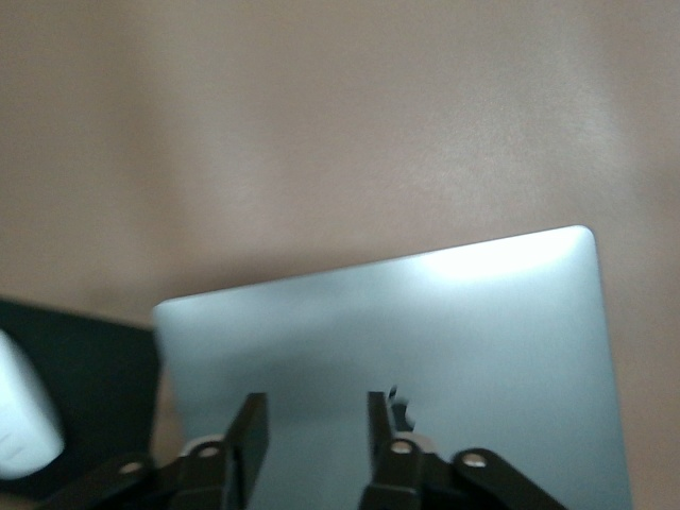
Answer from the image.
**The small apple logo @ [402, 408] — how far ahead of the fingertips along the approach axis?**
11.5 cm

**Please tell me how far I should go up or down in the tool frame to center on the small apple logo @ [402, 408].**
5.1 cm down

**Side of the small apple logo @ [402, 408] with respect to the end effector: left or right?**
right

